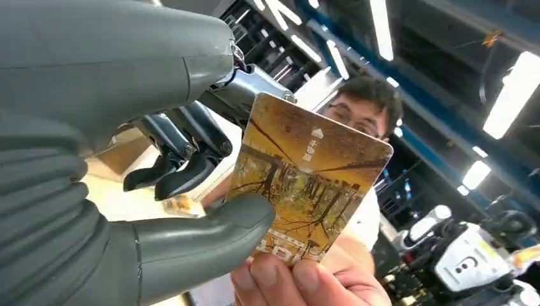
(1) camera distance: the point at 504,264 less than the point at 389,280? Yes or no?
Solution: Yes.
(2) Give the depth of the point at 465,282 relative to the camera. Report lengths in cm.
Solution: 145
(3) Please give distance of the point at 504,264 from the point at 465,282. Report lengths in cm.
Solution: 21
